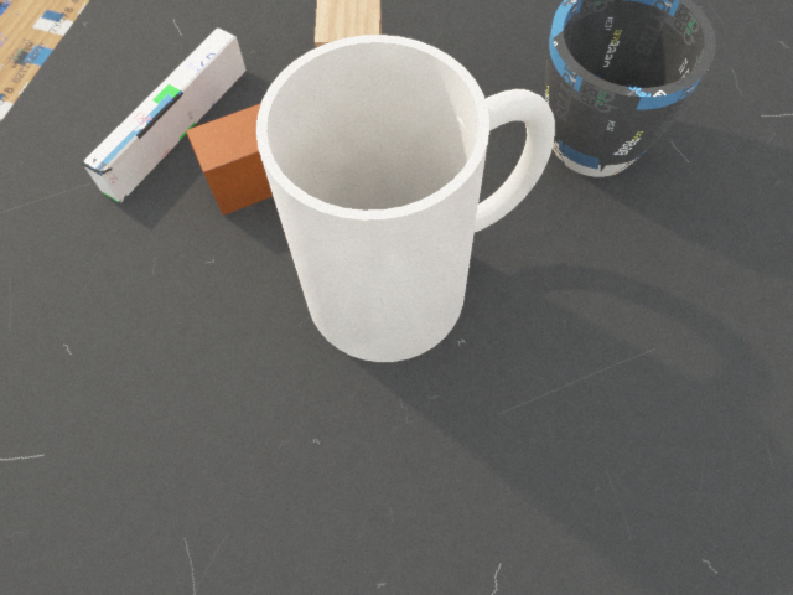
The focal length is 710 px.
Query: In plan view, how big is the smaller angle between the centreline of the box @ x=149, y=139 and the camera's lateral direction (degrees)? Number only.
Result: 58
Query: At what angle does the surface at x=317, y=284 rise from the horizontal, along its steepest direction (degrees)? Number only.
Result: 90
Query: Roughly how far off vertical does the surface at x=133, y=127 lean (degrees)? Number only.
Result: 89
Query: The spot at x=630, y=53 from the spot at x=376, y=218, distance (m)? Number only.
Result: 0.188
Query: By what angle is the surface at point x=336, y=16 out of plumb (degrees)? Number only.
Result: 90
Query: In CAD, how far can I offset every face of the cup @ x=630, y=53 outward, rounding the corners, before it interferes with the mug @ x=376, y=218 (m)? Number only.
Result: 0.026
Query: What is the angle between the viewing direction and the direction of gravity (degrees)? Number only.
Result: 26
